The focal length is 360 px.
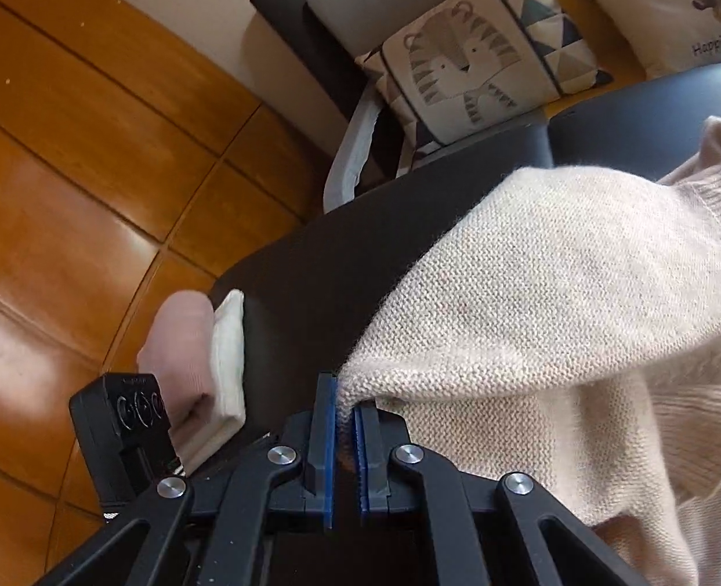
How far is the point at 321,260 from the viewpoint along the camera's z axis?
526 mm

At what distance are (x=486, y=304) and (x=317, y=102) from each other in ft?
4.45

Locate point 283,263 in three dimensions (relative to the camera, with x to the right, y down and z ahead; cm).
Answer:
(-13.7, -5.2, 62.5)

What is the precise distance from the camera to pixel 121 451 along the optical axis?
124 millimetres

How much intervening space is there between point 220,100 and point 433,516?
1.42 meters

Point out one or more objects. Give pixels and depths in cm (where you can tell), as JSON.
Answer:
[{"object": "pink garment", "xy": [182, 345], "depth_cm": 40.0}, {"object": "cream knitted sweater", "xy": [565, 276]}, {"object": "black leather-look table", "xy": [320, 265], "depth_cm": 52.2}]

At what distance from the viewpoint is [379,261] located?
16.73 inches

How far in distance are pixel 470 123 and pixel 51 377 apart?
1167 mm

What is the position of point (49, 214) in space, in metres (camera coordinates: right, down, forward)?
(-0.827, -0.212, 0.668)

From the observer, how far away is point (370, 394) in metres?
0.10

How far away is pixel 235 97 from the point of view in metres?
1.17

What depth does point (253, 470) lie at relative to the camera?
0.07 metres

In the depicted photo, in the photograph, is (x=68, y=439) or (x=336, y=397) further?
(x=68, y=439)

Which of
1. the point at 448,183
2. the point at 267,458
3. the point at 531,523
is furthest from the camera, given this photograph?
the point at 448,183

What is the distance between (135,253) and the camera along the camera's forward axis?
843 millimetres

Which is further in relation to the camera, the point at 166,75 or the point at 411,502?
the point at 166,75

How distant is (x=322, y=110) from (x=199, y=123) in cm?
47.5

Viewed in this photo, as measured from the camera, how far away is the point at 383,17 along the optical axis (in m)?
0.69
